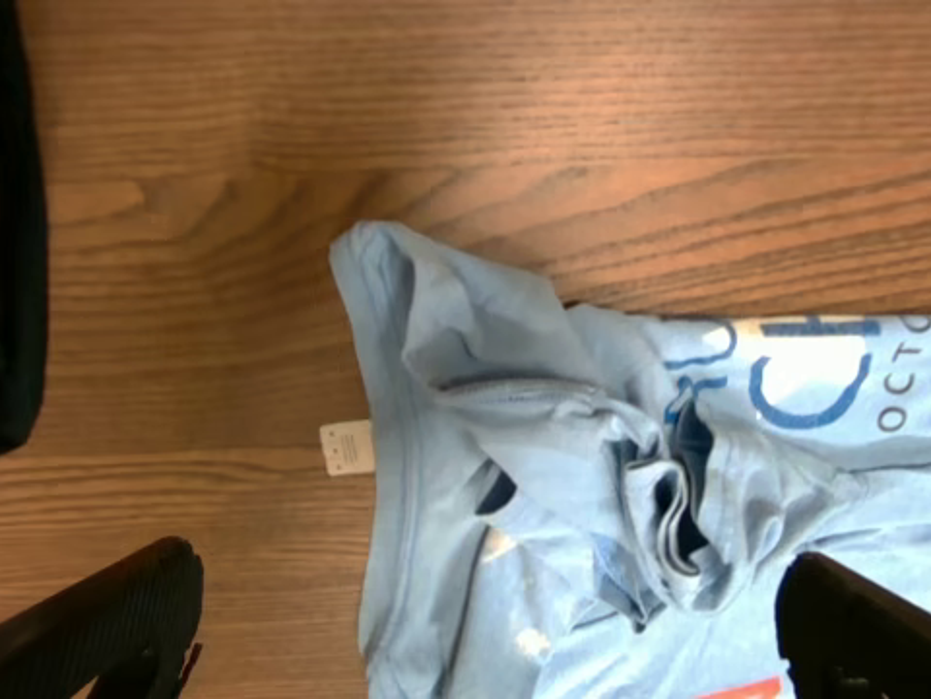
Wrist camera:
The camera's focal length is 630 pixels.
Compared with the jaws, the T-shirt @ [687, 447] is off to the right.
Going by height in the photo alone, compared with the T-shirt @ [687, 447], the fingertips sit lower.
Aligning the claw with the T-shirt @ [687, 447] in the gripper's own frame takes 8.9 centimeters to the right and 9.6 centimeters down.
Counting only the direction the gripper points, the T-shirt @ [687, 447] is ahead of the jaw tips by 17.1 centimeters.
